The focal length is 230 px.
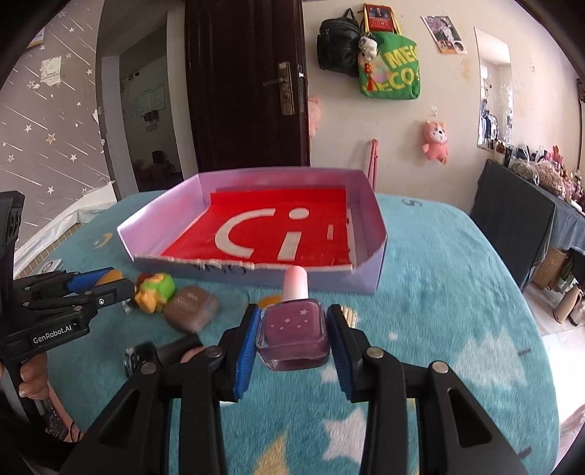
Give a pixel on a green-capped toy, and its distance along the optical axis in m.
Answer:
(155, 292), 0.188 m

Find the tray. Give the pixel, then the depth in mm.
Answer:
(369, 270), 188 mm

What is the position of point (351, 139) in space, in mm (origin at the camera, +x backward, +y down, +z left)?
(-1105, -637, -328)

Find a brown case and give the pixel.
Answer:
(190, 309)

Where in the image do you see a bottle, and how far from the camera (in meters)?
(293, 325), 0.103 meters

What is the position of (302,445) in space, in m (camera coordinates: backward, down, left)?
(-0.104, 0.122, -0.006)

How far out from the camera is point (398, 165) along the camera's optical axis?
111.5 centimetres

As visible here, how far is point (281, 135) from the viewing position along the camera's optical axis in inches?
36.11

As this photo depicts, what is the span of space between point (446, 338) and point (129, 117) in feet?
17.766

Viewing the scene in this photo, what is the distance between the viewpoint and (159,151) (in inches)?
135.71

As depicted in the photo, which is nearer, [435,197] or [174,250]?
[174,250]

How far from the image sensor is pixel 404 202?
389mm

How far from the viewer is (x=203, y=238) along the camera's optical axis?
0.313m

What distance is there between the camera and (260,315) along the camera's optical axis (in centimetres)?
11.2

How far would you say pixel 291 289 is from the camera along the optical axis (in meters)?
0.121

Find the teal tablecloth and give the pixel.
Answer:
(457, 278)

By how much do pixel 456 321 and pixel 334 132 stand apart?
1.197 meters

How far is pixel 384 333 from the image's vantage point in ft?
0.562

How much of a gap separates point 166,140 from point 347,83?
3762 mm

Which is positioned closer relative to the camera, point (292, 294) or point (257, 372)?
point (292, 294)

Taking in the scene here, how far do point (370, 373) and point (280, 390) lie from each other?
0.098 metres
